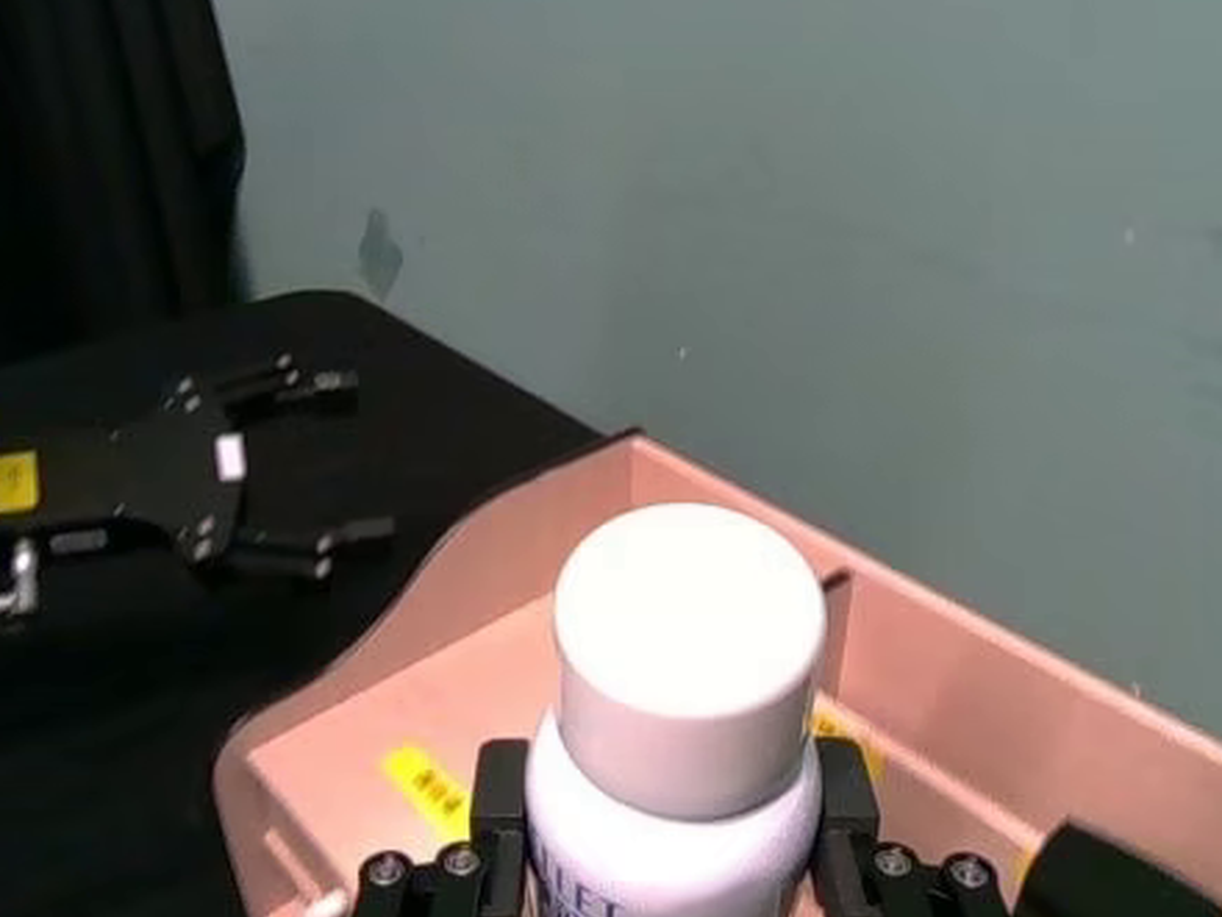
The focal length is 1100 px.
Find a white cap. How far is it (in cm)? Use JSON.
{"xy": [690, 623], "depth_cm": 13.0}
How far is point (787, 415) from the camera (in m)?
0.593
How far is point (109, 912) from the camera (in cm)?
39.5
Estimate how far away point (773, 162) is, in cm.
54.2
